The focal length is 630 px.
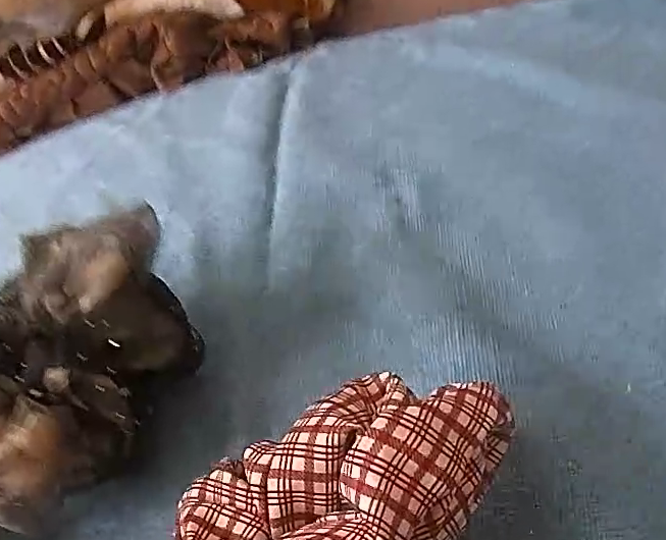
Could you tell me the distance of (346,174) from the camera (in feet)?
0.904

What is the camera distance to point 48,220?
32.4cm

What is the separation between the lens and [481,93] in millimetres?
306

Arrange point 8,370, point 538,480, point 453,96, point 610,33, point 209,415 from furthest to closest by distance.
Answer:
point 610,33 → point 453,96 → point 209,415 → point 8,370 → point 538,480

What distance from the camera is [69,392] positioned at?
0.552 ft

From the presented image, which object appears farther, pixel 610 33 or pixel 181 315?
pixel 610 33

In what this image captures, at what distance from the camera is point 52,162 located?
387 mm

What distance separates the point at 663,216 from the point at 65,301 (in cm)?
20.9

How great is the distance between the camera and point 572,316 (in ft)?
0.618

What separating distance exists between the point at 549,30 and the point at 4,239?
34.4 centimetres

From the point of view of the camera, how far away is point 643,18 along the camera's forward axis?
0.350 metres

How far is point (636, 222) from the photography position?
0.213m

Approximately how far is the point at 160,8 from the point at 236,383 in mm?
313

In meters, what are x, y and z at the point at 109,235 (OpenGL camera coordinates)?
(-0.066, 0.012, -0.181)

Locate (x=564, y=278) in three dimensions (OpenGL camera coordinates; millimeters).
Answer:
(77, 0, -200)

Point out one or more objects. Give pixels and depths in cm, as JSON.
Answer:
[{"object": "checked scrunchie", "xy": [346, 480], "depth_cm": 11.9}]

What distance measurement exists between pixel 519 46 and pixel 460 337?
22.8cm

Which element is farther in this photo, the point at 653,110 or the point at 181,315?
the point at 653,110
